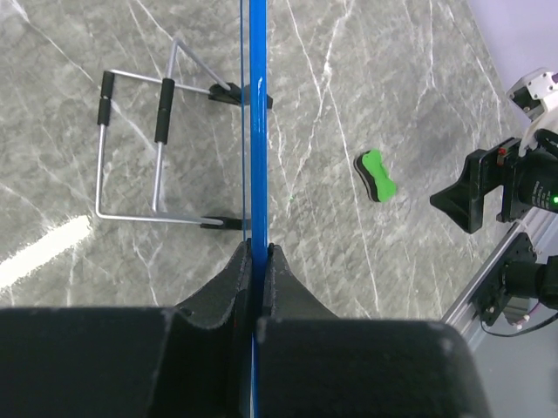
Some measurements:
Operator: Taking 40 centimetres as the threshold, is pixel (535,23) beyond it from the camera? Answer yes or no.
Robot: yes
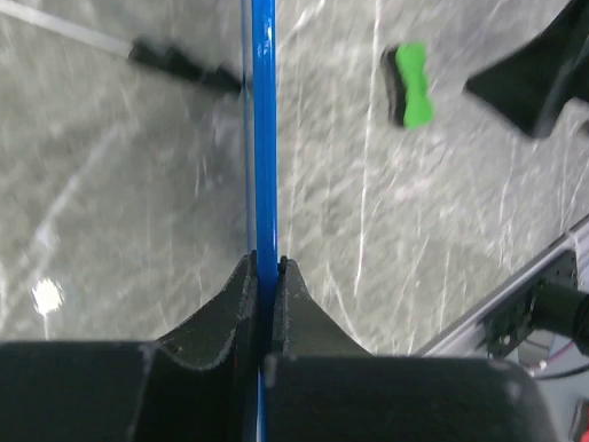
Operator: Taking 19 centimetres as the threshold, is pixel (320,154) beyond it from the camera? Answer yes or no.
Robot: yes
